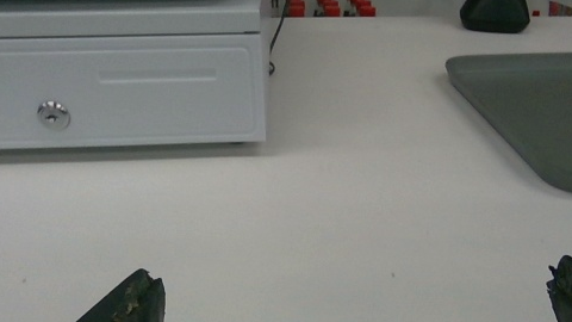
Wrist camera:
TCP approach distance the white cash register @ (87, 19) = 9.5 inches
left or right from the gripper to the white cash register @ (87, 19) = left
